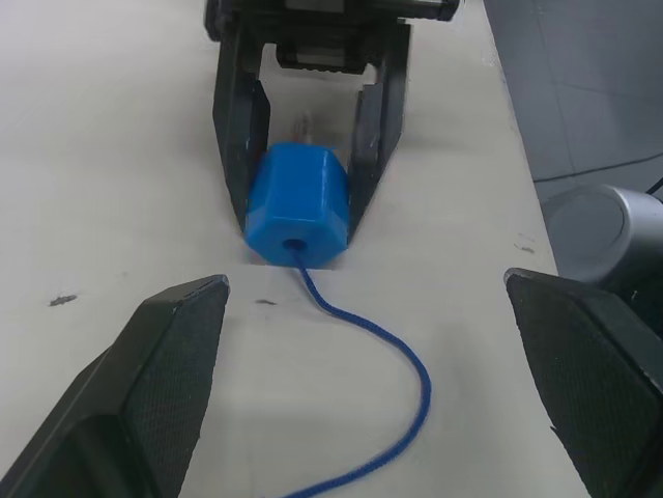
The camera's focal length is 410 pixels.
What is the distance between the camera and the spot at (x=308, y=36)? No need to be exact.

~138 millimeters

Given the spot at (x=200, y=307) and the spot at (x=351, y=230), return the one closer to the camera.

the spot at (x=200, y=307)

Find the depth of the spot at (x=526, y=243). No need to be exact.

~148 millimeters

